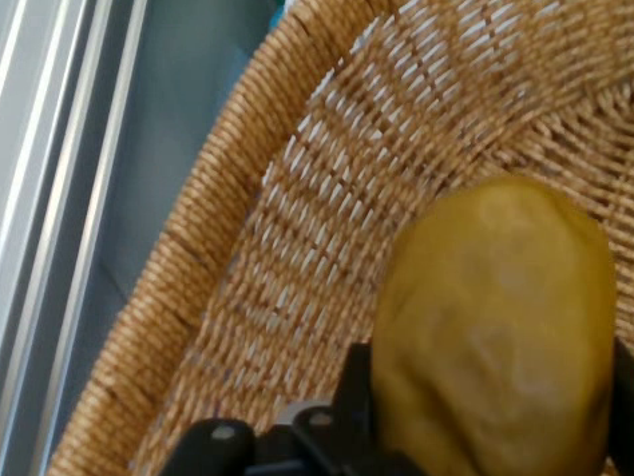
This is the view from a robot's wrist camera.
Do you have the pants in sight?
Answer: No.
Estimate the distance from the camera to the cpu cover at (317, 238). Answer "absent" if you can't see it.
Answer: absent
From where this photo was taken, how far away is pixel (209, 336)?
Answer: From the viewpoint of this photo, pixel (209, 336) is 9.1 in away.
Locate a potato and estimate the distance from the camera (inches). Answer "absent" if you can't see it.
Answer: (495, 342), 5.7 in
